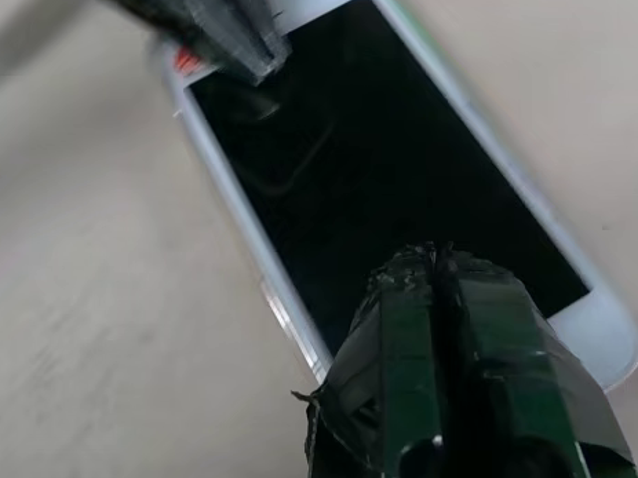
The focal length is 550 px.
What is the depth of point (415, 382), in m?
0.06
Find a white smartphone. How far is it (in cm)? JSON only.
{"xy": [361, 154], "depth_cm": 11.9}
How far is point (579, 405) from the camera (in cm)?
6.0
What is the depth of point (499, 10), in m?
0.13
